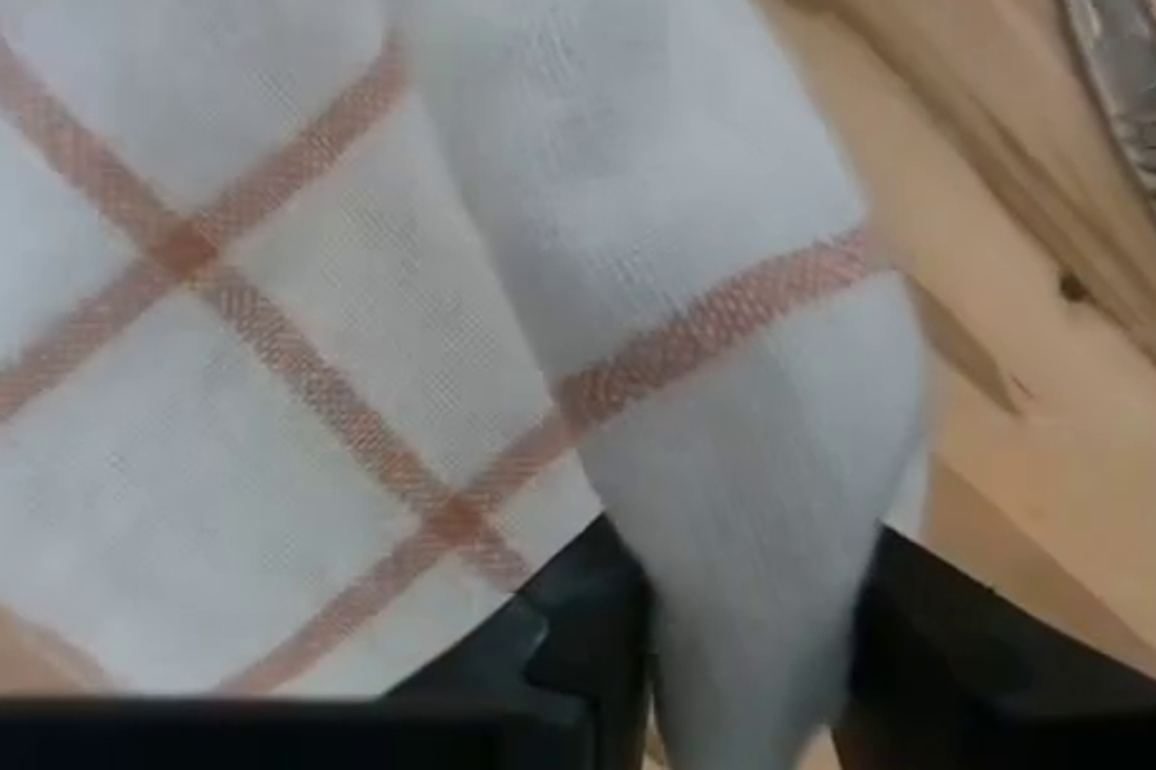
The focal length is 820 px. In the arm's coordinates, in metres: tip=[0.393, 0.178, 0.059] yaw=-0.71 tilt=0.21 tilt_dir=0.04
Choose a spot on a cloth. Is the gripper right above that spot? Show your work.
Cloth: pixel (374, 276)
Spot straight below the gripper: (738, 520)
Offset right in the image: about -0.055 m
Offset up in the image: about 0.026 m
Image right, in the arm's axes = (cos(yaw), sin(yaw)) = (cos(-0.71), sin(-0.71)) = (0.758, -0.652)
Image up, in the arm's axes = (-sin(yaw), cos(yaw)) = (0.652, 0.758)
Move = offset right * image right + offset up * image up = -0.055 * (0.758, -0.652) + 0.026 * (0.652, 0.758) = (-0.025, 0.056) m
Target = tip + move = (0.393, 0.178) + (-0.025, 0.056) = (0.368, 0.234) m
Length of the move = sqrt((-0.025)^2 + 0.056^2) = 0.061 m
Lined up (within 0.02 m)? 0.061 >= 0.02, so no
